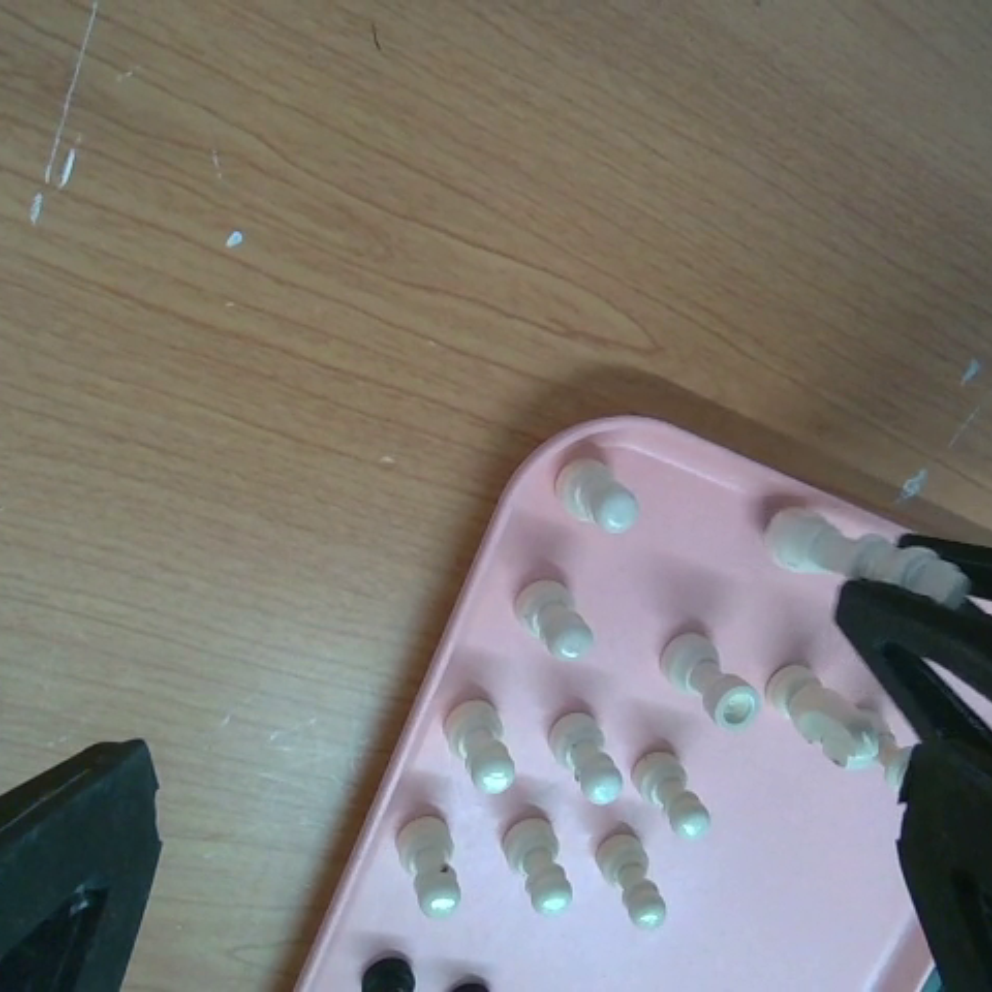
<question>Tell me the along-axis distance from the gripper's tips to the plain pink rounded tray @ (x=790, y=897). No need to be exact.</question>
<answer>Roughly 12 cm ahead of the tips.</answer>
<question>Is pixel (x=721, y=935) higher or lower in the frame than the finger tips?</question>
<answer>In the frame, pixel (x=721, y=935) appears lower than the finger tips.</answer>
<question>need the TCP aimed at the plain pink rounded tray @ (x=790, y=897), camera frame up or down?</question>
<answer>Shift down.</answer>
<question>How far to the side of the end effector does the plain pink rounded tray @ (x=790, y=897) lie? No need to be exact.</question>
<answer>Looks like 9 cm to the right.</answer>
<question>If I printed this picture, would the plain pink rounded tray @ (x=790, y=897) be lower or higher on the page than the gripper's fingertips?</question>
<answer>The plain pink rounded tray @ (x=790, y=897) is lower in the picture.</answer>
